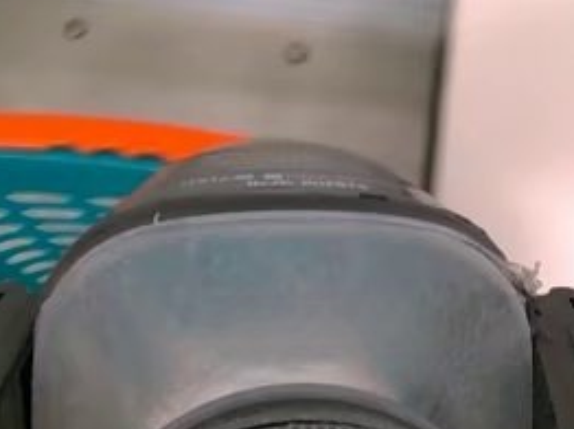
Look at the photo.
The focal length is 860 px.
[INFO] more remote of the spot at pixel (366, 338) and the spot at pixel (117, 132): the spot at pixel (117, 132)
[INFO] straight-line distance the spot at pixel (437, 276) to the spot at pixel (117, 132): 24 centimeters
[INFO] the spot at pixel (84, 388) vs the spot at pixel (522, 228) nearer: the spot at pixel (84, 388)
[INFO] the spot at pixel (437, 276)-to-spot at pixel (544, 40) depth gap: 26 centimeters
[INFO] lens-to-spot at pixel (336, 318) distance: 10 centimeters
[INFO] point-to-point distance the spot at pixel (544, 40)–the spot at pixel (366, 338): 30 centimeters
